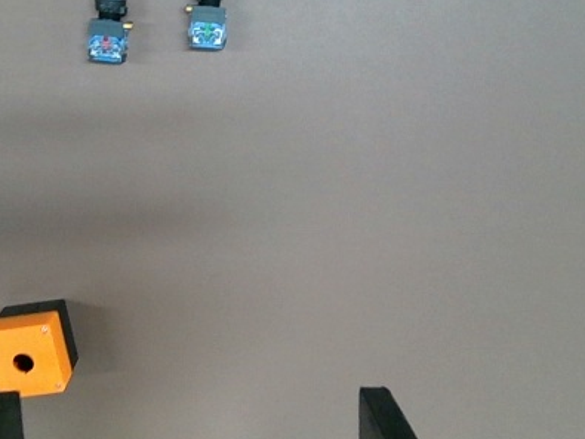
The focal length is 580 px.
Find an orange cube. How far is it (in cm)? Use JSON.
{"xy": [28, 349], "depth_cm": 58.6}
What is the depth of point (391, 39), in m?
0.57
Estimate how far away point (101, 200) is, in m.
0.61
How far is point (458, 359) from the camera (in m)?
0.66
